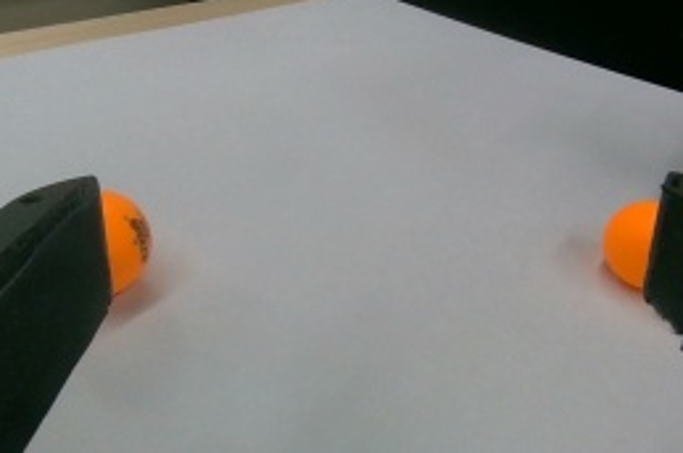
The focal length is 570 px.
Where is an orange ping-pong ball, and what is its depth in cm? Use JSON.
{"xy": [628, 238], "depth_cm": 24.9}
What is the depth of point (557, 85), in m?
0.47
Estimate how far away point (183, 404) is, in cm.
18.6
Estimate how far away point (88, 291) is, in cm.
8.0
